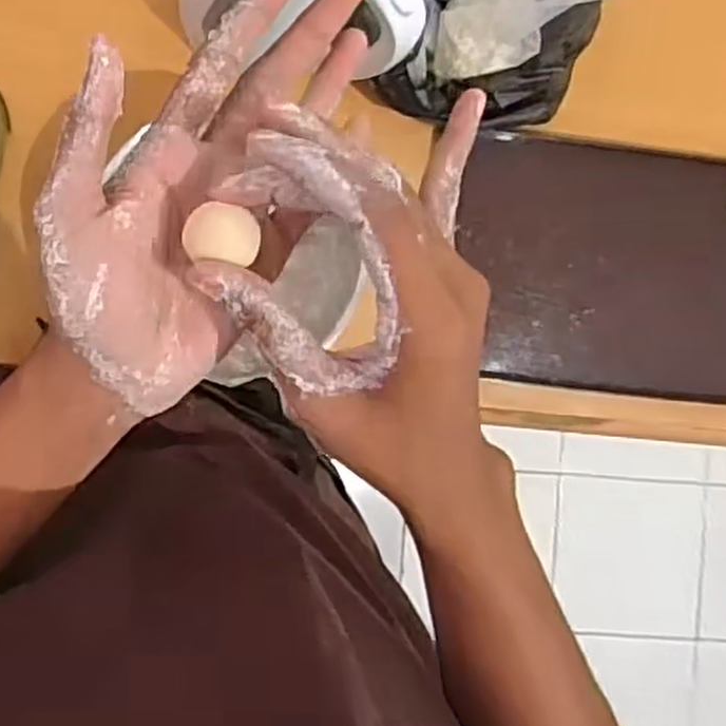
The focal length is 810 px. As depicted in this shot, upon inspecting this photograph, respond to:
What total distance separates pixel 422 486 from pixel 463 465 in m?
0.02

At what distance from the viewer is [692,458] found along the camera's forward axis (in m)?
1.92

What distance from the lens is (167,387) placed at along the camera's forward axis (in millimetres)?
317

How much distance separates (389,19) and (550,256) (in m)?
0.41

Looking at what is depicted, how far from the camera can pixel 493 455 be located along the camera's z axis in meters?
0.36

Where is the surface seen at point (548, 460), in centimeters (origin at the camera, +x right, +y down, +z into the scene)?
(32.0, 16.6, 169.8)

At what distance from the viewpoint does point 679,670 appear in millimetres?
1969

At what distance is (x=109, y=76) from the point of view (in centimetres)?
26.5

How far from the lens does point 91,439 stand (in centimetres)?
31.7

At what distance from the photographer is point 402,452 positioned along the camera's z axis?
0.32 m

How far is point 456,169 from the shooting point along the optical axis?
33.6 centimetres

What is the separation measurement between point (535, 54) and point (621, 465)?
4.373 feet

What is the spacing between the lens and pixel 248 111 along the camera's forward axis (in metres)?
0.32

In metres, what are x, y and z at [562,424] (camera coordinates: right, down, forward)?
(0.192, 0.054, 0.933)

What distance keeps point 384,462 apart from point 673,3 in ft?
2.74

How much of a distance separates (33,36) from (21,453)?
0.57 metres

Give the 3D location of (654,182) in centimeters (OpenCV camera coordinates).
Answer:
(29.5, -20.1, 94.3)
